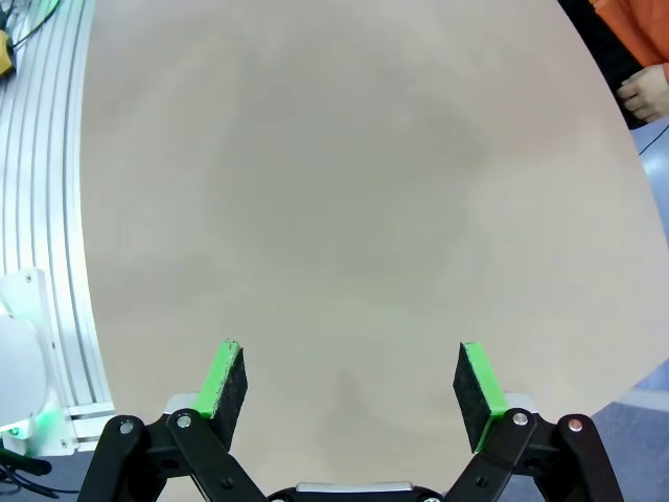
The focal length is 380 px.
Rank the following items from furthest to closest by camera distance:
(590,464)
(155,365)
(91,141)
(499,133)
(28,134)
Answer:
(28,134), (499,133), (91,141), (155,365), (590,464)

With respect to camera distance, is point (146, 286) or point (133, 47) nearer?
point (146, 286)

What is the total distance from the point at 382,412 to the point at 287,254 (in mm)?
141

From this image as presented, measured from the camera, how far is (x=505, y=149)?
325mm

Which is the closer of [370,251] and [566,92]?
[370,251]

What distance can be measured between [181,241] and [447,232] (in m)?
0.213

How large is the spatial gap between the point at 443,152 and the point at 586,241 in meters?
0.175

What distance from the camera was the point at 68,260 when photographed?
0.391 meters

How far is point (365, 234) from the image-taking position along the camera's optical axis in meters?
0.293

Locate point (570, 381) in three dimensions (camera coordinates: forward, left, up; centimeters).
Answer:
(29.6, -22.1, -11.4)

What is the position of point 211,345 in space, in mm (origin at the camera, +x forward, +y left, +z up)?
(265, 92, -63)

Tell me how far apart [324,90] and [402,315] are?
203mm

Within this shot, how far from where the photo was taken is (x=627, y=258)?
32.7cm

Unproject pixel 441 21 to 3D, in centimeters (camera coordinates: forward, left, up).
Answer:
(34.5, -11.6, 26.0)

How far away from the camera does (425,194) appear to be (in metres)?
0.306

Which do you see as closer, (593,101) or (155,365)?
(155,365)

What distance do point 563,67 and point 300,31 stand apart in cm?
31.7

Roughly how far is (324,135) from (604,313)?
1.058 ft

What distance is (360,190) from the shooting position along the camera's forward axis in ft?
0.981

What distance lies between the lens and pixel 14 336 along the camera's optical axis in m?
0.335

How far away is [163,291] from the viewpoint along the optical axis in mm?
267

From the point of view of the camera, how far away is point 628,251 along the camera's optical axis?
0.329 meters

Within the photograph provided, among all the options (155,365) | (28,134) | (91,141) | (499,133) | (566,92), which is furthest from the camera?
(28,134)
